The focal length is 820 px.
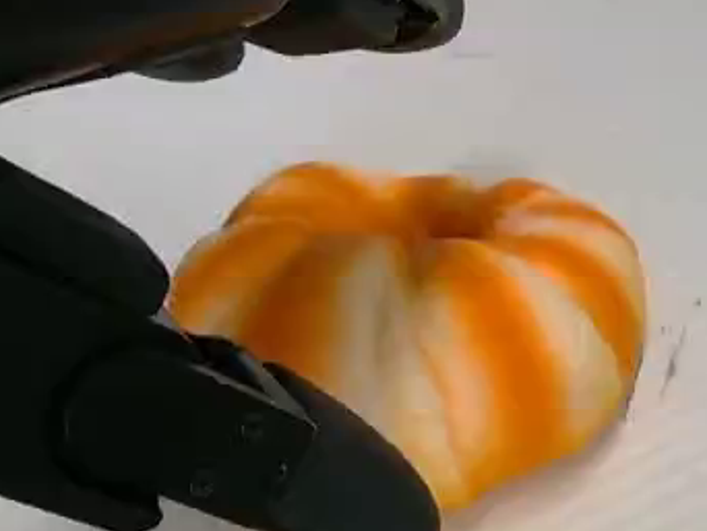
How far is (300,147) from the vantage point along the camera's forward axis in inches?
11.39

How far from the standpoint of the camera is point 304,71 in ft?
1.055

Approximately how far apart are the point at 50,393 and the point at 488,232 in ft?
0.415

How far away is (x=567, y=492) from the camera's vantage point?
0.186 metres

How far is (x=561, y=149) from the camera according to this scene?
0.861 feet

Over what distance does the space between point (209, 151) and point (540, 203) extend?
0.143 meters

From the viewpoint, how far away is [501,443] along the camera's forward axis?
16.8cm

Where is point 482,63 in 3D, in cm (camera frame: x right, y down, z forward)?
(4.8, -7.6, 30.2)

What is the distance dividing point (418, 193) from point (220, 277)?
0.057 meters

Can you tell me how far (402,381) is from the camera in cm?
16.4

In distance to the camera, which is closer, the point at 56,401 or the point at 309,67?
the point at 56,401

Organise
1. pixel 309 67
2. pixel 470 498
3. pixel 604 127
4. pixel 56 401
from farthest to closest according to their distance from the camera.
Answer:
pixel 309 67 > pixel 604 127 > pixel 470 498 > pixel 56 401

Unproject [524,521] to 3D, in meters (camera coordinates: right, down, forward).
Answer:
(0.037, 0.056, 0.183)

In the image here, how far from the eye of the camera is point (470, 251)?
7.03 inches

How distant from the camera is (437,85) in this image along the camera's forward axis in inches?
11.73

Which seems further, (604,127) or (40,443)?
(604,127)

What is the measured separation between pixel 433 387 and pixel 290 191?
0.221ft

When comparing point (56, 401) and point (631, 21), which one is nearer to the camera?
point (56, 401)

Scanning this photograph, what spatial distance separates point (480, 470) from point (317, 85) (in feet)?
0.614

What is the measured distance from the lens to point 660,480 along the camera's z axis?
7.25 inches

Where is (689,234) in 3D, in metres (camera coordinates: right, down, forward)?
(0.092, -0.009, 0.229)

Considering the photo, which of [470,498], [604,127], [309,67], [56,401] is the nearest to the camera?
[56,401]

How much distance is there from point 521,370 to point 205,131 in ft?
0.597
